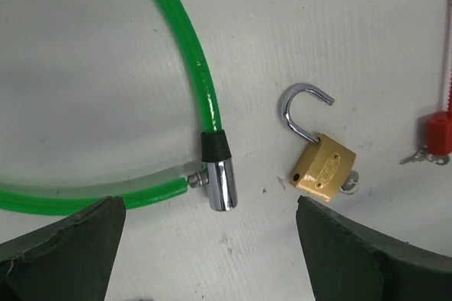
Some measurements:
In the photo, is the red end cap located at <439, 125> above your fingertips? Yes.
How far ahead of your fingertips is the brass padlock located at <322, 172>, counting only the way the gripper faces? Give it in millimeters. 67mm.
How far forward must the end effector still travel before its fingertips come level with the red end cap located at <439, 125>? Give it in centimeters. 11.1cm.
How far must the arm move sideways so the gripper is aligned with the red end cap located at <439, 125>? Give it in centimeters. 19.8cm right.
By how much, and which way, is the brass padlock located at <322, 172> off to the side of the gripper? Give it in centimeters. 9.0cm right.
